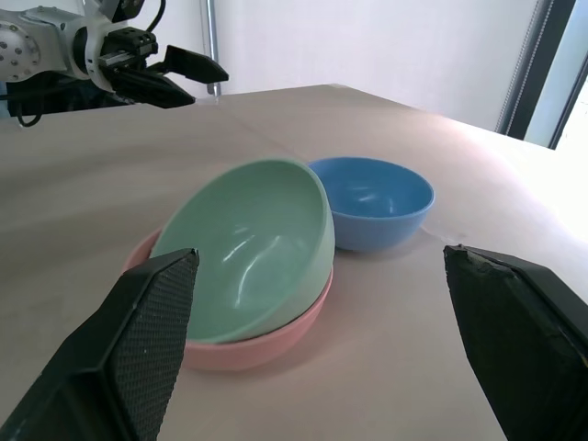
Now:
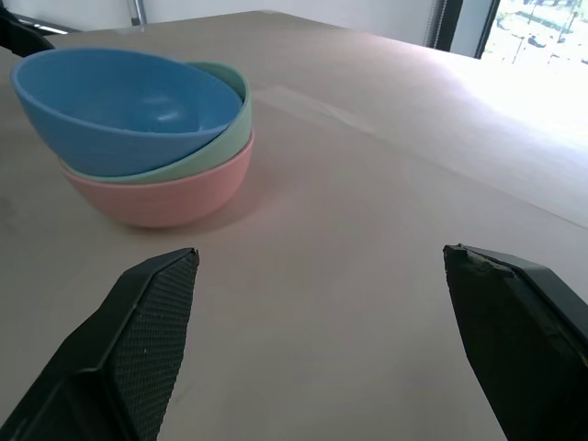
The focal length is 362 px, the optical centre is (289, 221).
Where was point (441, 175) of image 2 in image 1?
hidden
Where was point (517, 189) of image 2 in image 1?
out of view
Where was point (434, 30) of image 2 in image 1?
[507, 115]
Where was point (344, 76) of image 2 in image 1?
[415, 169]
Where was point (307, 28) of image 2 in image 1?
[375, 107]
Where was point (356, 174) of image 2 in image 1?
[436, 304]
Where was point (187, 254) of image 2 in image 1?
on the gripper
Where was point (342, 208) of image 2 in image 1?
[421, 353]
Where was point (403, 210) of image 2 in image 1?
hidden
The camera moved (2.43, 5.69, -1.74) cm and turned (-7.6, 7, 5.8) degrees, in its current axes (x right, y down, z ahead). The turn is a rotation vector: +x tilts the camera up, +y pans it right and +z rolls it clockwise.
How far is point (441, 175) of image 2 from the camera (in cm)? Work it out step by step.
Same point in image 1: hidden, so can't triangulate
Depth ≈ 31.6 cm
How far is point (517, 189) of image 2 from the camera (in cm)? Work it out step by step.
Same point in image 1: out of view, so can't triangulate
Depth ≈ 30.3 cm
